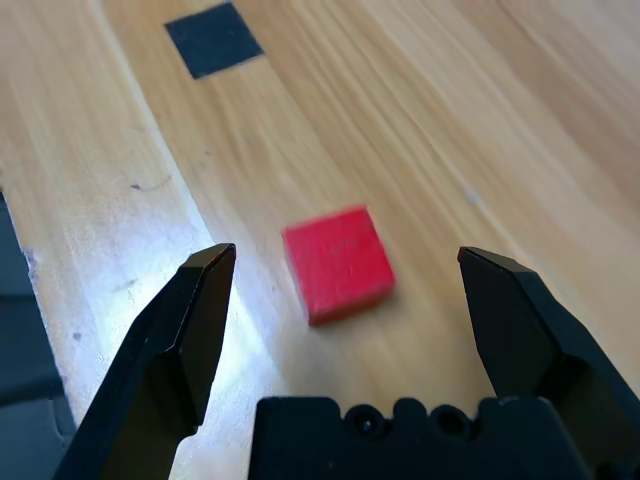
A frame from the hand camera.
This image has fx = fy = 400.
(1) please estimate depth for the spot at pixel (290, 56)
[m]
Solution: Roughly 0.253 meters.
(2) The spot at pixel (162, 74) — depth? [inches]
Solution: The camera is 9.6 inches from the spot at pixel (162, 74).
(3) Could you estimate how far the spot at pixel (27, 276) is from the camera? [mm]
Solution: Somewhere near 193 millimeters.
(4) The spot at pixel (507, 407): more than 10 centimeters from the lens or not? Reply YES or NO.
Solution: NO
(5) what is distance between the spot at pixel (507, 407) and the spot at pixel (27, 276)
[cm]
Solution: That's roughly 21.7 centimeters.
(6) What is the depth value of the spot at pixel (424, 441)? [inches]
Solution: I'd estimate 2.3 inches.
